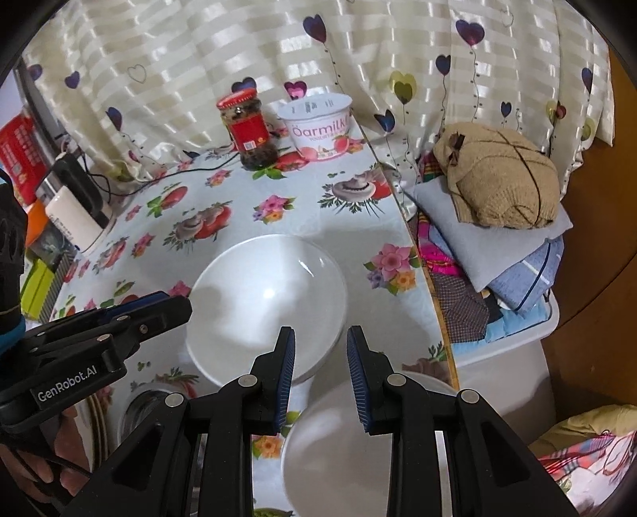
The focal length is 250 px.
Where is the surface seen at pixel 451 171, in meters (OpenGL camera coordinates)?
(0.251, 0.186, -0.384)

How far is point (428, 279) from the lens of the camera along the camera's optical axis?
0.201m

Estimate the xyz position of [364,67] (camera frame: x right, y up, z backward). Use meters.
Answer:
(0.073, 0.319, -0.282)

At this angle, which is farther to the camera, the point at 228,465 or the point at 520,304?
the point at 520,304

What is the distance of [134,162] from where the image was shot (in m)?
0.456

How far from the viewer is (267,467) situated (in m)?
0.143

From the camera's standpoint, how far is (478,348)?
0.430 m

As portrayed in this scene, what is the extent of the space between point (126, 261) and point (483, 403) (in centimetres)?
47.0

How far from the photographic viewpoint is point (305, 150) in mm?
339

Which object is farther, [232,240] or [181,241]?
[181,241]

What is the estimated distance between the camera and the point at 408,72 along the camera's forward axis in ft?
1.081

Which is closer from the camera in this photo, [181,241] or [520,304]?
[181,241]

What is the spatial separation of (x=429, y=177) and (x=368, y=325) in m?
0.460

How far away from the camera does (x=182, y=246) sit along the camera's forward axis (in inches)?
12.07

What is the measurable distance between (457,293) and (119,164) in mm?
842

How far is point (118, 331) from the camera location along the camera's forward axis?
0.274ft

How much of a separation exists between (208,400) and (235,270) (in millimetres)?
105
